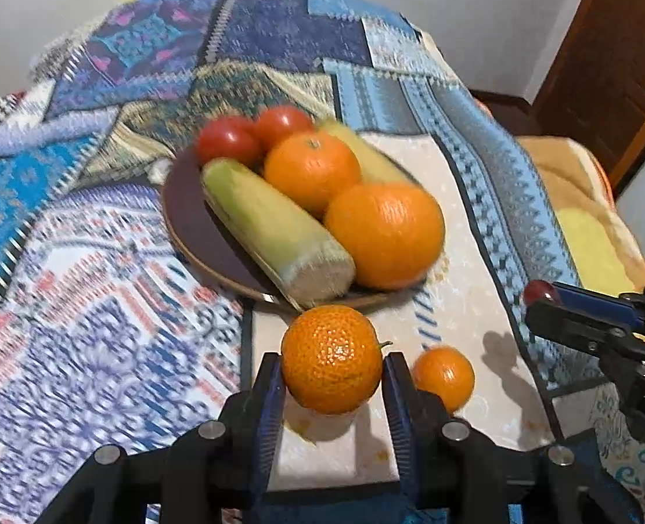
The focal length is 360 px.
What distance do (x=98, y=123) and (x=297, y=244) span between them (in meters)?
0.304

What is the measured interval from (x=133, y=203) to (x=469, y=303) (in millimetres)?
235

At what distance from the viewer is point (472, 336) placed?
0.663 ft

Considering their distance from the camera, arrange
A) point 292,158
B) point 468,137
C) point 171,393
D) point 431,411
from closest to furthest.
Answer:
point 431,411 → point 171,393 → point 292,158 → point 468,137

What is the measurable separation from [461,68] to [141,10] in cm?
176.3

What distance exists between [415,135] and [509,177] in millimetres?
103

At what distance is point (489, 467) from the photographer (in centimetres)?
6.1

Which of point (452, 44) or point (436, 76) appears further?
point (452, 44)

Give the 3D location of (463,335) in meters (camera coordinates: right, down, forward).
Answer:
(0.086, 0.044, 0.202)

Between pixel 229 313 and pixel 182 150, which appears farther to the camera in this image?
pixel 182 150

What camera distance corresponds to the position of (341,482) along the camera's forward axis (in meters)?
0.133

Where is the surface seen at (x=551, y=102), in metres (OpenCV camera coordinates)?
(1.383, -0.992, 1.691)

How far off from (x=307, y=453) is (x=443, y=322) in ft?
0.373

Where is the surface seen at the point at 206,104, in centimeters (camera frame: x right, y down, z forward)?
(-11.8, -16.0, 32.5)

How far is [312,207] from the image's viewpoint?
0.683 feet

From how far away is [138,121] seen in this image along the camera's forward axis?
30.6cm

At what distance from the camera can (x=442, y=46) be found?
4.893 ft

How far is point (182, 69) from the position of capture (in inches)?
13.90

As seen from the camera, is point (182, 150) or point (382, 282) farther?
point (182, 150)

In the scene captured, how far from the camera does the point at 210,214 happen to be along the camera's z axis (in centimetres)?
21.4

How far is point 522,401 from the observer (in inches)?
6.81

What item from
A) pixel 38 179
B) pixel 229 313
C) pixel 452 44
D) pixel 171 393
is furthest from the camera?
pixel 452 44

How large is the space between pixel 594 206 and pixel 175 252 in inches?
14.69
